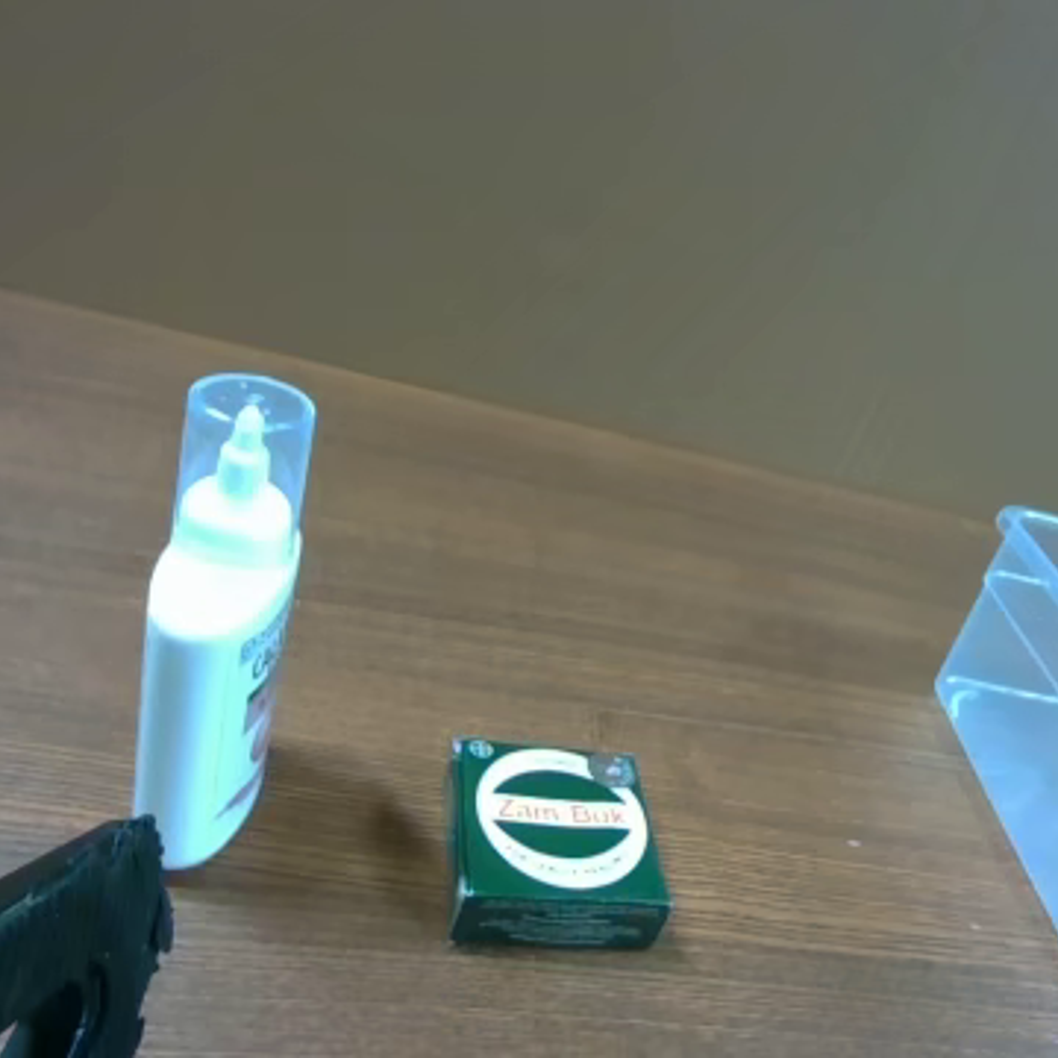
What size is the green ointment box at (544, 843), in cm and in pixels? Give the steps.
True size ≈ 6.3 cm
Opposite edges: (451, 843), (653, 843)
Size in pixels = 653 − 451 = 202 px
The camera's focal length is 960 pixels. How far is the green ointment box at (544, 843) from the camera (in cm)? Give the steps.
Depth = focal length × true size ÷ size in pixels = 960 × 6.3 ÷ 202 = 29.9 cm
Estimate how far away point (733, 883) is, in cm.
33.2
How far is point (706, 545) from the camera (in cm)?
54.3
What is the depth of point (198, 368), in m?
0.55
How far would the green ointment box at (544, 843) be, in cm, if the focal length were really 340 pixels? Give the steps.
Depth = focal length × true size ÷ size in pixels = 340 × 6.3 ÷ 202 = 10.6 cm
